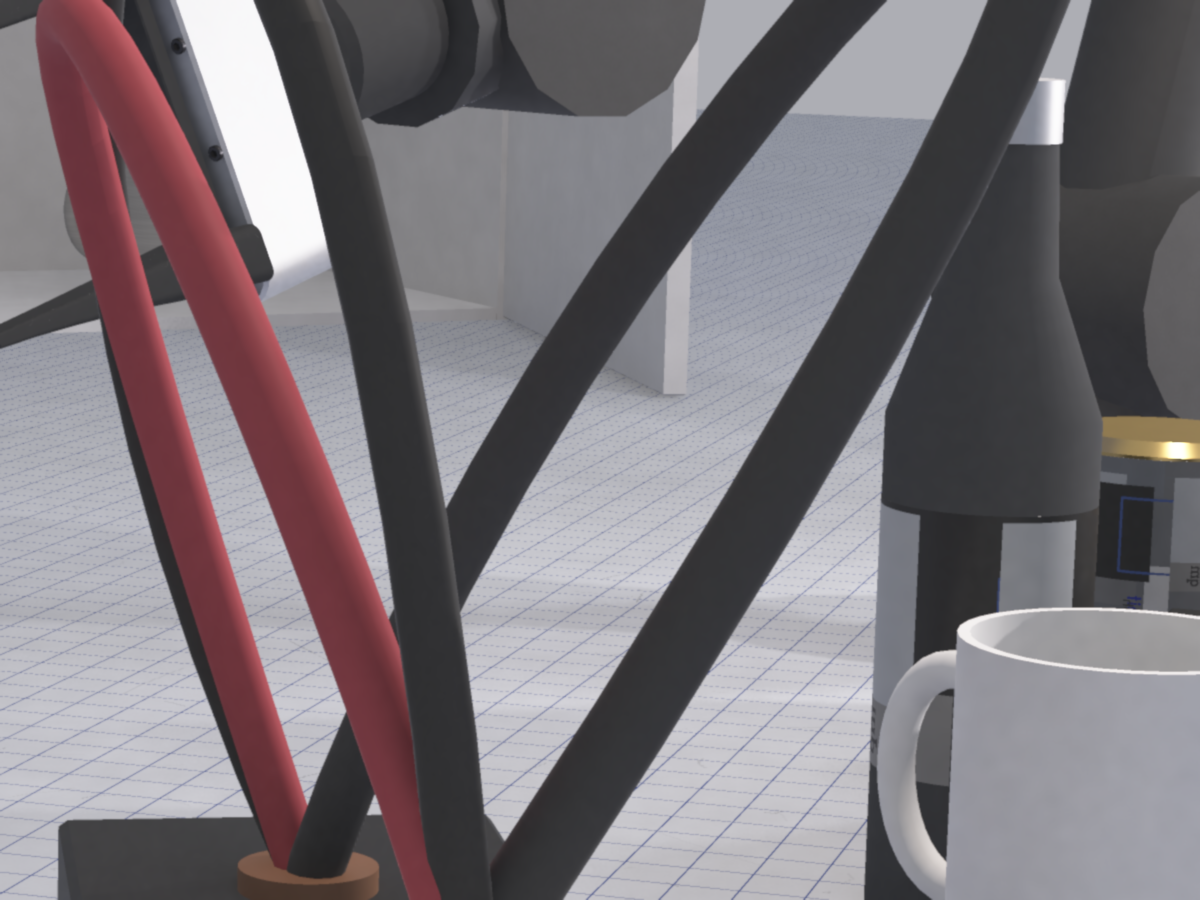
- Compute the depth of the surface at (317, 334) in camera coordinates. Round it.
- 234 centimetres.
- Tell me the distance from the camera to the mug at pixel (1056, 758). Round it.
- 84 centimetres.
- How far into the scene is the surface at (975, 719), counting from the camera? Round it.
- 86 centimetres.
- What's the camera's distance to the surface at (1053, 406)? Round it.
- 95 centimetres.
- Given the surface at (1157, 31) and the surface at (469, 185), return the one farther from the camera.
- The surface at (469, 185).
- closest to cam between the surface at (606, 780) and the surface at (1132, 726)?
- The surface at (606, 780).
- Not the pixel distance, the real one: how far is the mug at pixel (1056, 758) from the surface at (469, 185)? Round it.
- 168 centimetres.
